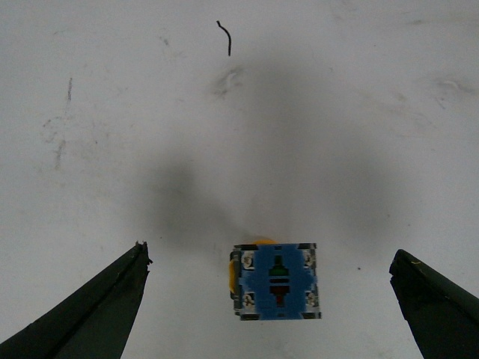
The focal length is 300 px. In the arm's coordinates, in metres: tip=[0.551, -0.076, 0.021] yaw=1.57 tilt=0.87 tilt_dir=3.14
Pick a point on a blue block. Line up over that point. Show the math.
Blue block: pixel (276, 280)
Where the gripper would land: (260, 253)
Error right in the picture ~ 0.006 m
Error up in the picture ~ -0.010 m
Picture right, in the arm's axes = (cos(yaw), sin(yaw)) = (cos(1.57), sin(1.57)) = (0.001, 1.000)
Picture up, in the arm's axes = (-sin(yaw), cos(yaw)) = (-1.000, 0.001)
Move = error right * picture right + error up * picture up = 0.006 * (0.001, 1.000) + (-0.010) * (-1.000, 0.001) = (0.010, 0.006) m
New position = tip + move = (0.551, -0.076) + (0.010, 0.006) = (0.561, -0.070) m
Distance to move = sqrt(0.010**2 + 0.006**2) = 0.012 m
Lined up before the move (within 0.02 m)? 0.012 < 0.02, so yes
